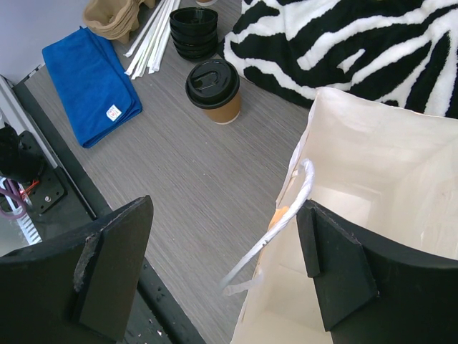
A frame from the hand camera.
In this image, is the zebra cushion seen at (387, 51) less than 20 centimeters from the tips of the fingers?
no

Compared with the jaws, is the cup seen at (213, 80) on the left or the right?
left

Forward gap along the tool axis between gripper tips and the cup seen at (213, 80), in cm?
31

